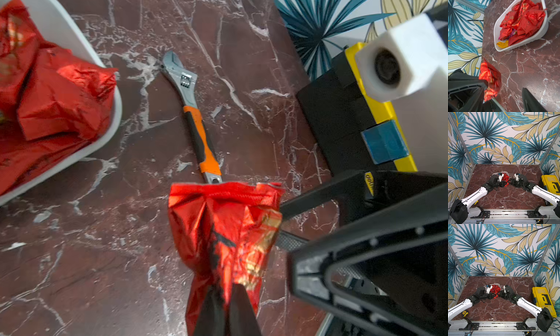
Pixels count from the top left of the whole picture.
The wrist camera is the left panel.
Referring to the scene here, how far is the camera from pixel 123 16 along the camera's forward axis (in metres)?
0.333

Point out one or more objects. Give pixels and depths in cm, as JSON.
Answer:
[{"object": "orange-handled wrench", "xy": [198, 125], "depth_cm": 34.5}, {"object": "white storage box", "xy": [57, 16], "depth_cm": 22.0}]

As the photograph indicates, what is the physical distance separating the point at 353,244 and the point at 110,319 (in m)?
0.235

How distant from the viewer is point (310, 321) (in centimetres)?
39.6

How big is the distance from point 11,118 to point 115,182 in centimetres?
11.1

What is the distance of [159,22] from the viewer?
37.1cm

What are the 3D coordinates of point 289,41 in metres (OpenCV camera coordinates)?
(0.167, -0.304, 0.618)

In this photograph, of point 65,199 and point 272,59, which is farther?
point 272,59

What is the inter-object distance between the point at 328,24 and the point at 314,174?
1.250ft

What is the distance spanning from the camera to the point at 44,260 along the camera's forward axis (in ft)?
0.717

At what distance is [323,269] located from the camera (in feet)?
0.313

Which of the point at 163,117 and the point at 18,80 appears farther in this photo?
the point at 163,117

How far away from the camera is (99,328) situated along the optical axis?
23.1 centimetres

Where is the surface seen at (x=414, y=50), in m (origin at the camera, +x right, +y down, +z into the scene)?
(0.091, -0.053, 0.114)

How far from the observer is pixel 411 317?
93 mm

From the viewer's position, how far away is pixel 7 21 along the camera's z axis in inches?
7.04

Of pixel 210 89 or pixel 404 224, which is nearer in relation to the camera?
pixel 404 224

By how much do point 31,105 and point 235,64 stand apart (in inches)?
14.13
